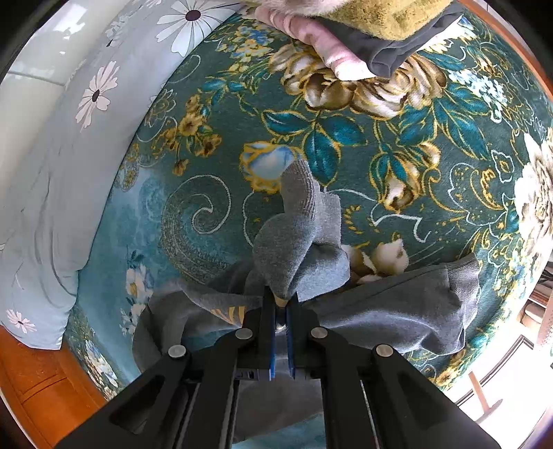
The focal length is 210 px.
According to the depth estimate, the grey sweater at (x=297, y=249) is 11.7 cm from the camera.
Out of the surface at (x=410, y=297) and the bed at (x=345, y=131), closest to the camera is the surface at (x=410, y=297).
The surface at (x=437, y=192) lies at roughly 18.8 cm from the camera.
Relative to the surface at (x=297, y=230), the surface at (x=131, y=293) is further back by 21.5 cm.
